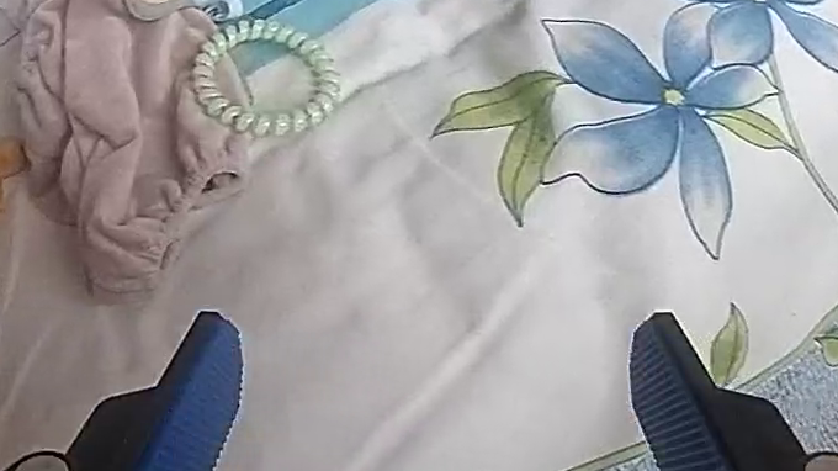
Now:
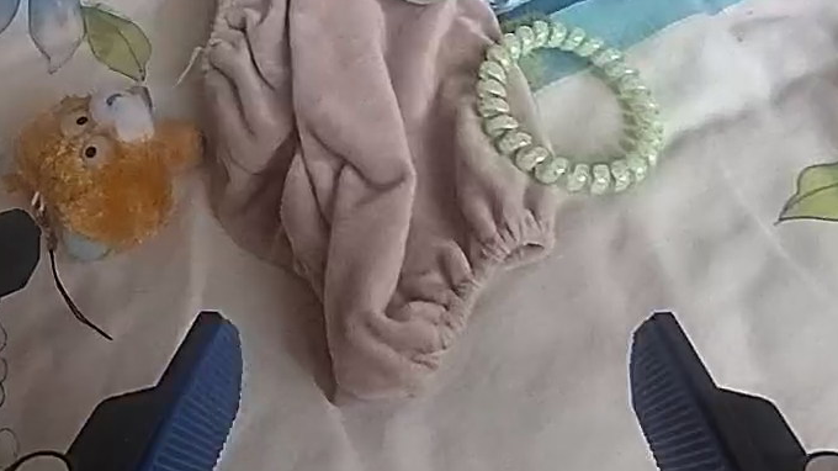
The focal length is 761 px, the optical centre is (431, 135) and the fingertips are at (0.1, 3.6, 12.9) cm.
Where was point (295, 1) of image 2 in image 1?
[67, 33]
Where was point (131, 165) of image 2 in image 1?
out of view
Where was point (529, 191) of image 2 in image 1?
[228, 138]
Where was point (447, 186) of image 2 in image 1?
[171, 143]
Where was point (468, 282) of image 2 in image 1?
[180, 203]
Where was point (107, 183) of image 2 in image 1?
out of view
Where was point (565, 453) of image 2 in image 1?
[256, 320]
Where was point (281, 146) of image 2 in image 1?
[62, 134]
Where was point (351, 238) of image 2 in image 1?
[92, 178]
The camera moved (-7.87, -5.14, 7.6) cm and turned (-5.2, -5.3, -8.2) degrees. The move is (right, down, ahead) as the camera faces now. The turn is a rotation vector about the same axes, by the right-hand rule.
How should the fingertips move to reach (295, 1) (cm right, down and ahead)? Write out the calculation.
Same point in image 1: (67, 33)
Lens distortion: too large to triangulate
Estimated depth: about 23.8 cm
Right of the camera: about -4.4 cm
Down from the camera: about -4.3 cm
Offset = (right, down, depth) - fingertips = (-4.4, -4.3, 23.8) - (0.1, 3.6, 12.9) = (-4.5, -7.9, 10.9) cm
Between the fingers? no
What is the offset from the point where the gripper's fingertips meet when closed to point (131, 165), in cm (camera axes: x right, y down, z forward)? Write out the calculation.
Same point in image 1: out of view, so can't triangulate
Estimated depth: about 22.7 cm
Right of the camera: about -9.5 cm
Down from the camera: about 1.0 cm
Offset = (right, down, depth) - fingertips = (-9.5, 1.0, 22.7) - (0.1, 3.6, 12.9) = (-9.6, -2.6, 9.8) cm
Between the fingers? no
